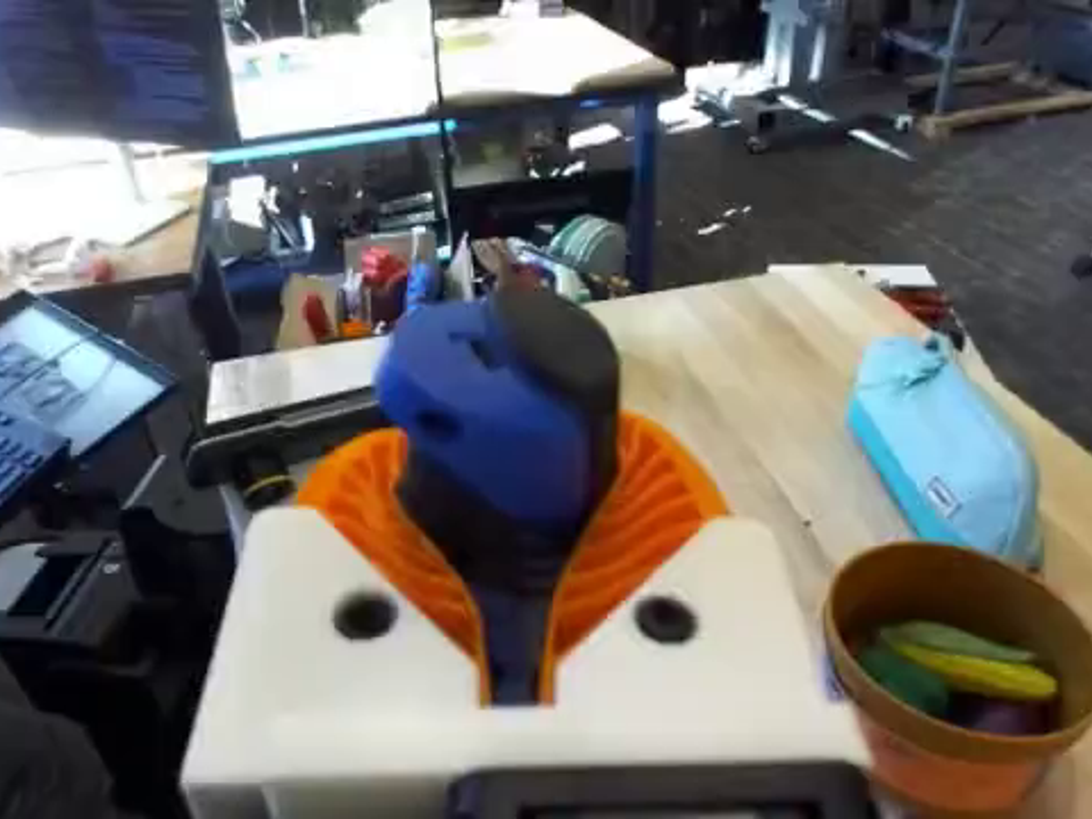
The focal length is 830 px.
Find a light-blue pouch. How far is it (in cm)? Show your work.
Location: (945, 465)
Opposite edges: (885, 496), (1009, 419)
Span in the image = sqrt((1009 - 885)**2 + (496 - 419)**2) = 146 px
Physical span ~ 12.1 cm
Depth = focal length * physical span / span in the image = 830 * 12.1 / 146 = 68.8 cm
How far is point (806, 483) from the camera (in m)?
0.752
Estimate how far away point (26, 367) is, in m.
0.969
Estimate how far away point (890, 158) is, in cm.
365.3
